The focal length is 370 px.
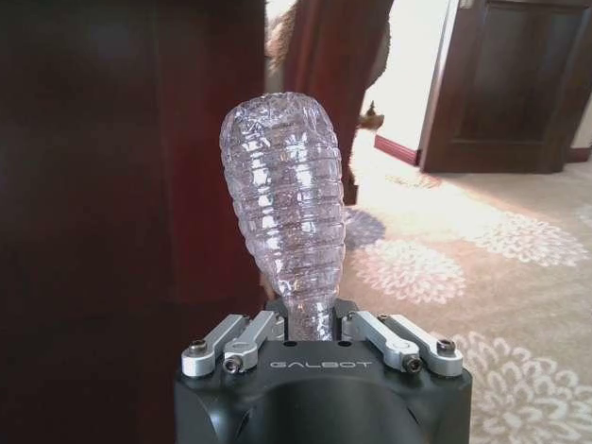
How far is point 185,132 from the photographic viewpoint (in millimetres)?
647

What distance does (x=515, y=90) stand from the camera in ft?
5.863

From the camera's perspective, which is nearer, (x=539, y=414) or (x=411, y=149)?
(x=539, y=414)

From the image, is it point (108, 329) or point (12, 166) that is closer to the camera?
point (12, 166)

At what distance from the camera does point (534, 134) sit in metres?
1.905

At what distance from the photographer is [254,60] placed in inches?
25.11

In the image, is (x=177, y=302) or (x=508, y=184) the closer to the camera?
(x=177, y=302)

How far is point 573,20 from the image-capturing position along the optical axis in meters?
1.689

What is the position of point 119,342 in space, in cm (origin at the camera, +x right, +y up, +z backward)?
(-33.0, -22.5, -67.9)

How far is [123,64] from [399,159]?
1756 mm

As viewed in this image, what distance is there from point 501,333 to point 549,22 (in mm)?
1579

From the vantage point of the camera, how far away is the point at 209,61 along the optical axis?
61.2 cm

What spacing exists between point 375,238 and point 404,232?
0.122m

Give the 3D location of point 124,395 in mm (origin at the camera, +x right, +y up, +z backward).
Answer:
(-275, -278, -580)

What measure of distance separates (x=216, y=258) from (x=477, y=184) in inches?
57.83

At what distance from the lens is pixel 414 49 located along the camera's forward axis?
1906 mm

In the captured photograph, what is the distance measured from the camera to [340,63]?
0.297 metres

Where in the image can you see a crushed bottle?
(287, 196)
